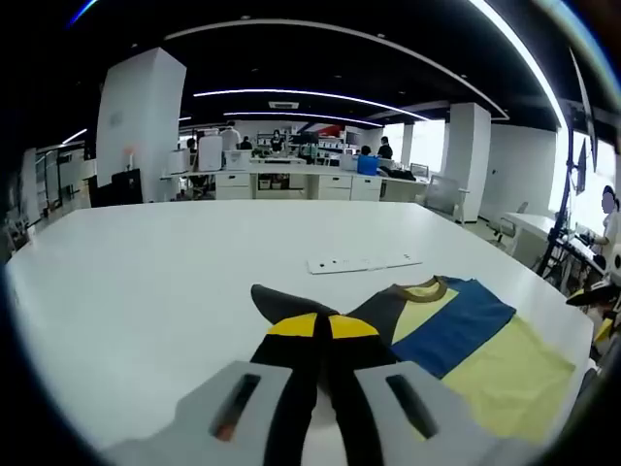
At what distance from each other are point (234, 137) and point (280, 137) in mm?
2131

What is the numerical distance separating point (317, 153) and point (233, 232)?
5.434m

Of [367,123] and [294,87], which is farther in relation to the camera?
[367,123]

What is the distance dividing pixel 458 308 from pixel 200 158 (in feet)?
7.774

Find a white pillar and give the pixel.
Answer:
[141,125]

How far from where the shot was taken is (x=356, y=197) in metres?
2.434

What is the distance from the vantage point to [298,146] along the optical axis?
18.466 feet

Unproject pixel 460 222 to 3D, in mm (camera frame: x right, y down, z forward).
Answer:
(2776, -97, 3354)

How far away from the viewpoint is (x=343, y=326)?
0.094 m

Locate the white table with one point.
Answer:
[146, 282]

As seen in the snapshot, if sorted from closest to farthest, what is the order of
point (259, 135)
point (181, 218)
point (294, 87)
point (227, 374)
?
point (227, 374) < point (181, 218) < point (294, 87) < point (259, 135)

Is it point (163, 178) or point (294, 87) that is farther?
point (294, 87)

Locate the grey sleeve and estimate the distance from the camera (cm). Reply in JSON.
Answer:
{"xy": [277, 301], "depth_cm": 14.6}

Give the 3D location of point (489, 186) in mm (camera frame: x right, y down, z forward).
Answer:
(4168, -1001, 3664)

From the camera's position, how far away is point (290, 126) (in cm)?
573.2

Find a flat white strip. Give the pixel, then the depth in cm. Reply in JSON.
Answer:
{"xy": [364, 263], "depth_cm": 45.5}

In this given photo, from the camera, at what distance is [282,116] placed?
5592mm

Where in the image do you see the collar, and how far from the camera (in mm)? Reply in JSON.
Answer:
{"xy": [427, 287], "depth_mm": 366}

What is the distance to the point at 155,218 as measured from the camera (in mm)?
610

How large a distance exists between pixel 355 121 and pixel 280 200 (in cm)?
602.0

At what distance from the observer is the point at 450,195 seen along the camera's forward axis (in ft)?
7.676

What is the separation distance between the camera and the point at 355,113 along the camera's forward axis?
593.0cm
